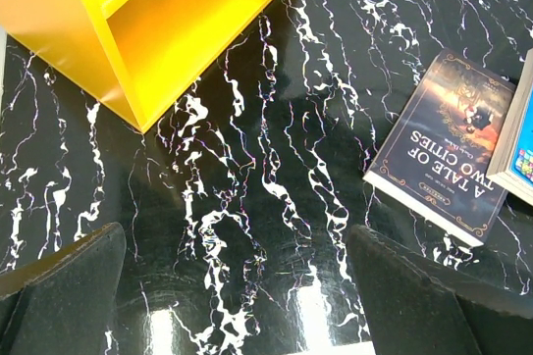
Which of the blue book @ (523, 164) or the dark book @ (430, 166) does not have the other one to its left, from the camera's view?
the dark book
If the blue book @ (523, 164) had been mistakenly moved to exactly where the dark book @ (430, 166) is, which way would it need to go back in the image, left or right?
right
